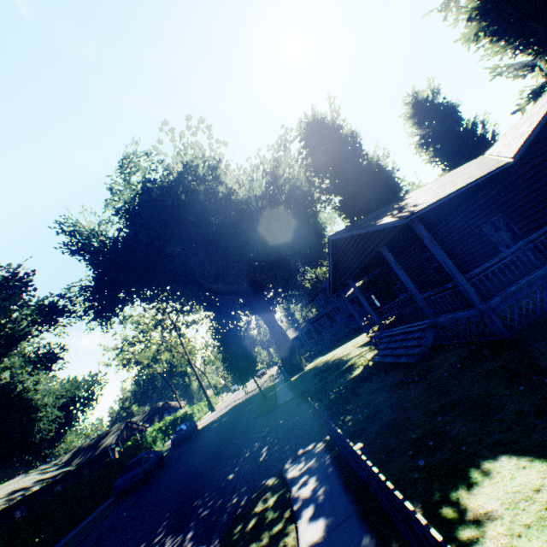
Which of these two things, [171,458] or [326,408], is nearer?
[326,408]

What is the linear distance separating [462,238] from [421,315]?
4.40m

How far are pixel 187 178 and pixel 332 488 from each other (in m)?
27.8

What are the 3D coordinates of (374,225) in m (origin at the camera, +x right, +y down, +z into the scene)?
(3.67, -1.75, 9.92)

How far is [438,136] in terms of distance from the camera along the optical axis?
25.3 metres

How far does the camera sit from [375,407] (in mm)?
8578

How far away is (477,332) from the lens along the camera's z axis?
9836 millimetres

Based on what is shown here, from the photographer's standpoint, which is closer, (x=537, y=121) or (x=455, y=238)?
(x=537, y=121)

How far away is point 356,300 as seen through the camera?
42000 millimetres

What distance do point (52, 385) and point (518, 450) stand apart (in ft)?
174

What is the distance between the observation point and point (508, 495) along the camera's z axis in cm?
342

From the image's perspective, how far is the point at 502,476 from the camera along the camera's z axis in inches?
147

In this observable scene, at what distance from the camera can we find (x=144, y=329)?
4753 cm

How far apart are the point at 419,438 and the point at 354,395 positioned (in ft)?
18.3

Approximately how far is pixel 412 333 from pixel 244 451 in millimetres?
9013

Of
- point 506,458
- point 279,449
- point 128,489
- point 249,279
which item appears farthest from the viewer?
point 249,279

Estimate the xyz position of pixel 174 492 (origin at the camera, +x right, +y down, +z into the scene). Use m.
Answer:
(-4.37, 9.70, 12.10)

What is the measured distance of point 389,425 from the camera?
22.8 feet

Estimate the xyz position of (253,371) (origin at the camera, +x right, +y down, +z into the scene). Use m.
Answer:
(-1.77, 8.62, 24.08)

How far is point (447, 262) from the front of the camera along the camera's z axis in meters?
8.55

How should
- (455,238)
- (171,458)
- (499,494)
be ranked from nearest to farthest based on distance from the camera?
(499,494) → (455,238) → (171,458)

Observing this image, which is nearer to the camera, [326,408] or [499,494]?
[499,494]

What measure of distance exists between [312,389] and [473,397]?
40.1ft
